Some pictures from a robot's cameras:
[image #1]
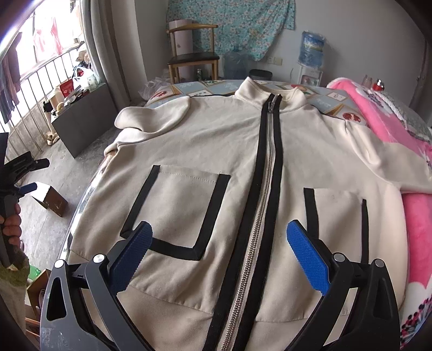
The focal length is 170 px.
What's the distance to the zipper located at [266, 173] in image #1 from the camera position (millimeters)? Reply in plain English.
Looks like 243 mm.
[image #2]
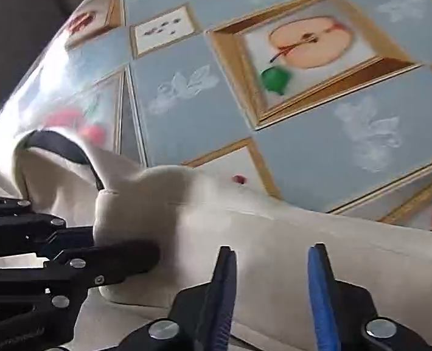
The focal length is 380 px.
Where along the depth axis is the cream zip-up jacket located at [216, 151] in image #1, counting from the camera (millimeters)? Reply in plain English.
It's 277 mm away.
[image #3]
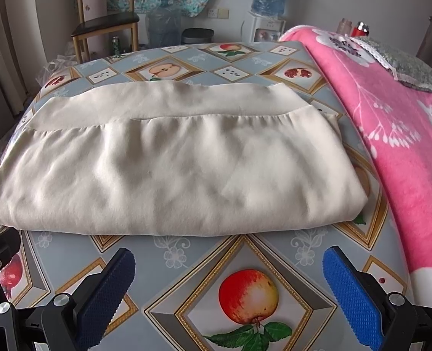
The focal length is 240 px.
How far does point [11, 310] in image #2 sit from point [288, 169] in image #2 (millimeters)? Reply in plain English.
Somewhere around 165 mm.
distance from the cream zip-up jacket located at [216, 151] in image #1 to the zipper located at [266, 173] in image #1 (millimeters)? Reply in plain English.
Close to 91 mm.
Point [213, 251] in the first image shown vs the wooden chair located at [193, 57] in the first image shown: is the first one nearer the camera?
Yep.
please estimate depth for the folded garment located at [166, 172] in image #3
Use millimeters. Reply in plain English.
Maybe 246 mm.
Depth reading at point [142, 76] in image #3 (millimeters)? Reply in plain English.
About 445 mm from the camera.
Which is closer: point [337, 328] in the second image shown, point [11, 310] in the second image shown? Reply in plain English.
Point [337, 328] in the second image shown, it seems.
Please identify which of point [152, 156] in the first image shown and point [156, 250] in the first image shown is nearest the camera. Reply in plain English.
Should be point [156, 250] in the first image shown.
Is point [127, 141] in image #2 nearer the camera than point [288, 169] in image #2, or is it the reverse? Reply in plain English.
Point [288, 169] in image #2 is closer.
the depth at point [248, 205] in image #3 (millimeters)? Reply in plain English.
The depth is 221 mm.
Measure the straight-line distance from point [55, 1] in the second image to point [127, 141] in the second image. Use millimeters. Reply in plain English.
Best guess: 1264 mm.
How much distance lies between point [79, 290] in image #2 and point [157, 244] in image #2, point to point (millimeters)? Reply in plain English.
Just about 51 mm.
